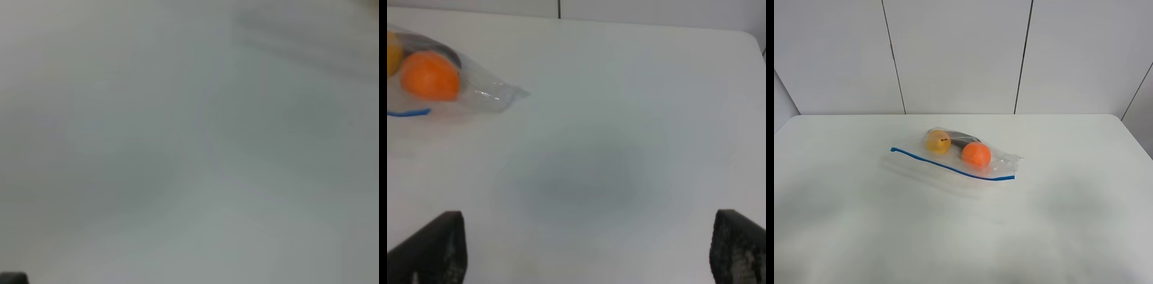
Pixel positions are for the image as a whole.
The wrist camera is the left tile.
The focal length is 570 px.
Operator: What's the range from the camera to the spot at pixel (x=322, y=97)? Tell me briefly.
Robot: Around 43.3 centimeters.
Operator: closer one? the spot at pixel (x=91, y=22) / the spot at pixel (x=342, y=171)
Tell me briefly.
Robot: I'd say the spot at pixel (x=342, y=171).
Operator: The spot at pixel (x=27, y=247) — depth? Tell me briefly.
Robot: 35.2 centimeters, roughly.
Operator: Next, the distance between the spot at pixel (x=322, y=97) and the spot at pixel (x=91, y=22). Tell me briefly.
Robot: I'd say 20.2 centimeters.
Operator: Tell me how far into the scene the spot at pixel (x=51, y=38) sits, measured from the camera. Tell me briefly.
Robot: Somewhere near 48.0 centimeters.
